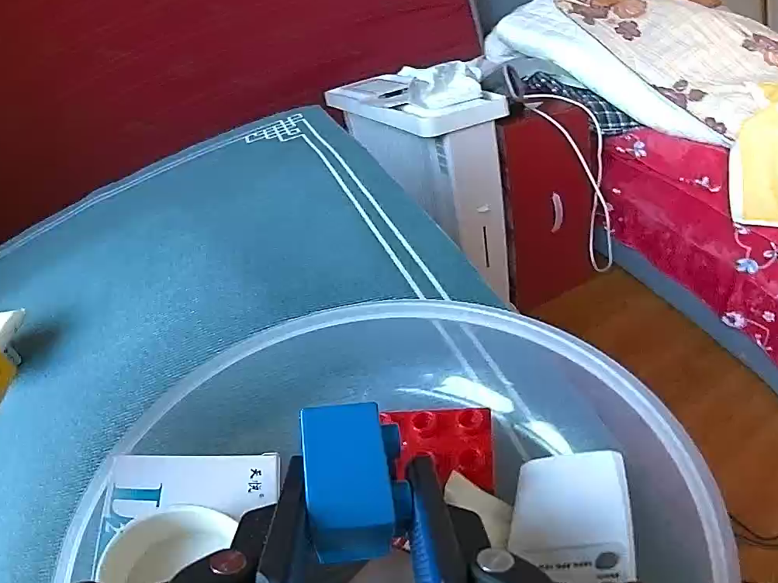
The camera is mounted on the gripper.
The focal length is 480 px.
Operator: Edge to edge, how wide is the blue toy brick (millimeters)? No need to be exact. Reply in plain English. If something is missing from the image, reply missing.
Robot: I'd put it at 20 mm.
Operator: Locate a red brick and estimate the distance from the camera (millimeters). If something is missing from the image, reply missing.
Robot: (453, 436), 161 mm
